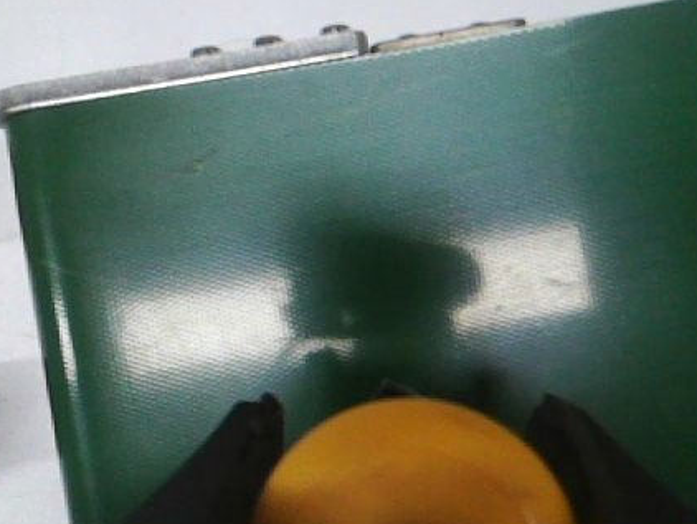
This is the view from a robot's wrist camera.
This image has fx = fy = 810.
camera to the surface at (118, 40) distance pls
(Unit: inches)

9.7

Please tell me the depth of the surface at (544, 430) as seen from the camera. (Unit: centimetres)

11.9

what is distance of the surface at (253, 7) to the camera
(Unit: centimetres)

24.3

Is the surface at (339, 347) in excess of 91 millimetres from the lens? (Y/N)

Y

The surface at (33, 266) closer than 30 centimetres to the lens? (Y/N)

Y

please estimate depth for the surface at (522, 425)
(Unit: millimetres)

164

